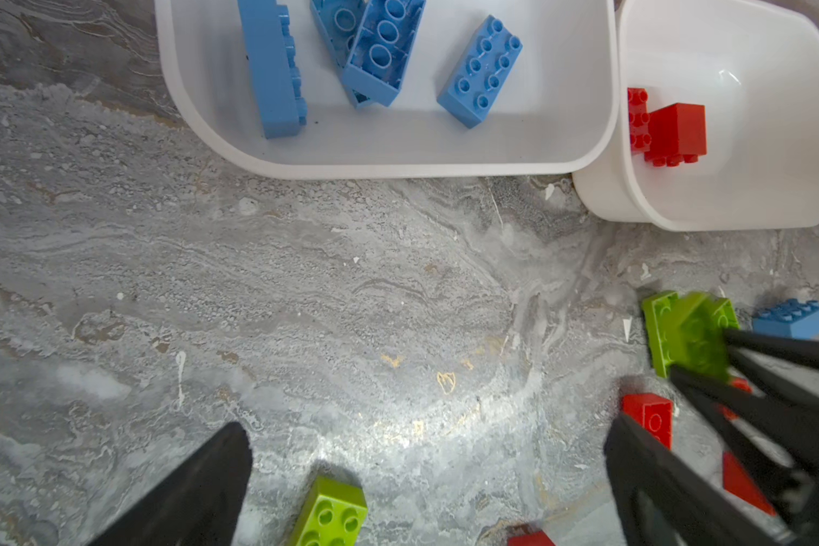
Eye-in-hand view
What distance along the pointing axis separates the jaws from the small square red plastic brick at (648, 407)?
around 13.3 centimetres
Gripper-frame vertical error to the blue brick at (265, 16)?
up 9.5 centimetres
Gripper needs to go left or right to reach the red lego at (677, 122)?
right
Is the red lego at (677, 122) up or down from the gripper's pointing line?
up
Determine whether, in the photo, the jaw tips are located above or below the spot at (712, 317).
below
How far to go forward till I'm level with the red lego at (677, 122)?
around 22.8 centimetres
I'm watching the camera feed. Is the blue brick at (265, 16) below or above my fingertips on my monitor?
above
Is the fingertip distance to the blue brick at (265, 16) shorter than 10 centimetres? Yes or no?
no
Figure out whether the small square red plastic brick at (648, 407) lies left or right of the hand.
right
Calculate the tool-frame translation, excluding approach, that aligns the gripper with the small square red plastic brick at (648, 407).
right 17.4 centimetres, down 15.8 centimetres
